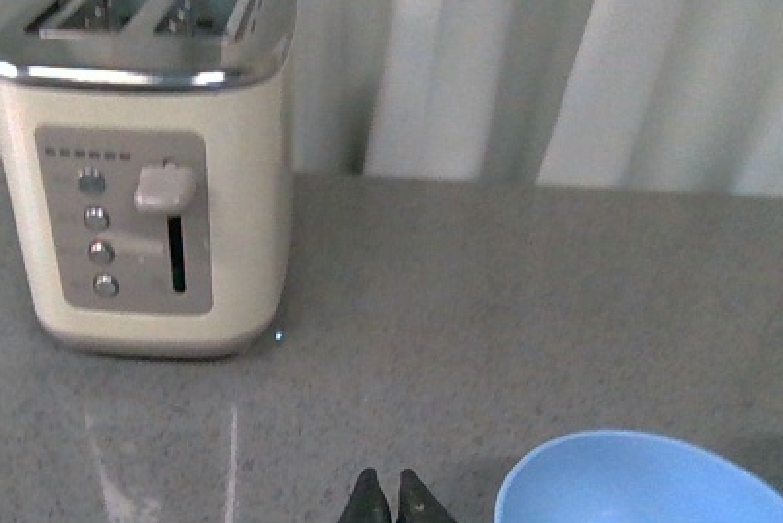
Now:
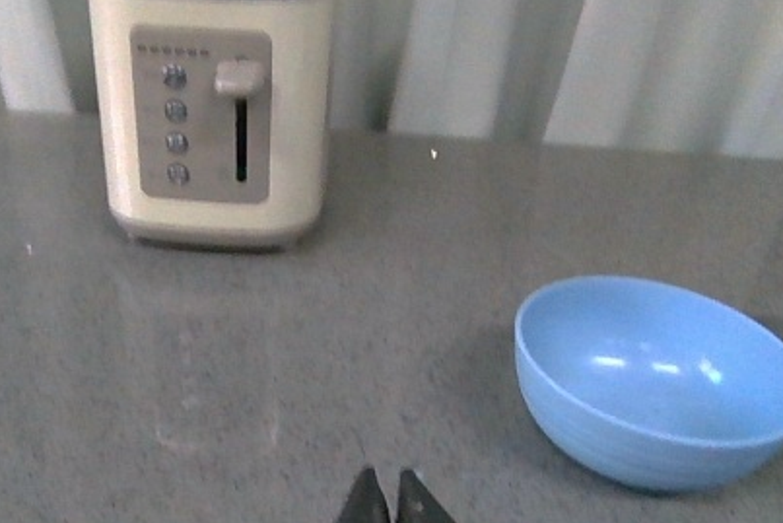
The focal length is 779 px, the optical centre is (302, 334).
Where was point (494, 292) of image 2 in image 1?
[477, 409]
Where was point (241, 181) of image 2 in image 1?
[180, 292]
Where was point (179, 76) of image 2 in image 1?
[97, 182]
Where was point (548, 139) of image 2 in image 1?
[543, 180]
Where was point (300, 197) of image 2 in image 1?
[250, 304]
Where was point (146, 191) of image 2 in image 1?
[71, 302]
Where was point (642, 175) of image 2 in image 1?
[648, 226]
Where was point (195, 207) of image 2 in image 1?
[128, 318]
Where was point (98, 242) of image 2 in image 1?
[25, 345]
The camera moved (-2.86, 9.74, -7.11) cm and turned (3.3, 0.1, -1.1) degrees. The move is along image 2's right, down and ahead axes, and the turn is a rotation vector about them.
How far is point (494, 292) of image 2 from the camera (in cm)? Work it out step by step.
Same point in image 1: (477, 409)
Lens distortion: small
Corrected for the turn = (477, 409) rotated by (-3.3, -0.1, 1.1) degrees = (475, 458)
Disparity in y = 458 - 292 = 166 px
Pixels from centre = 458 - 334 = 124 px
Depth = (focal length * move down - pixels from centre * move ahead) / disparity = (779 * 9.74 - 124 * (-7.11)) / 166 = (7587.46 - (-881.64)) / 166 = 8469.1 / 166 = 51.0 cm
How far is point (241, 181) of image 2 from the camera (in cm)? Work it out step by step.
Same point in image 1: (180, 292)
Lens distortion: small
Corrected for the turn = (180, 292) rotated by (-3.3, -0.1, 1.1) degrees = (179, 335)
Disparity in y = 335 - 181 = 154 px
Pixels from centre = 335 - 334 = 1 px
Depth = (focal length * move down - pixels from centre * move ahead) / disparity = (779 * 9.74 - 1 * (-7.11)) / 154 = (7587.46 - (-7.11)) / 154 = 7594.57 / 154 = 49.3 cm
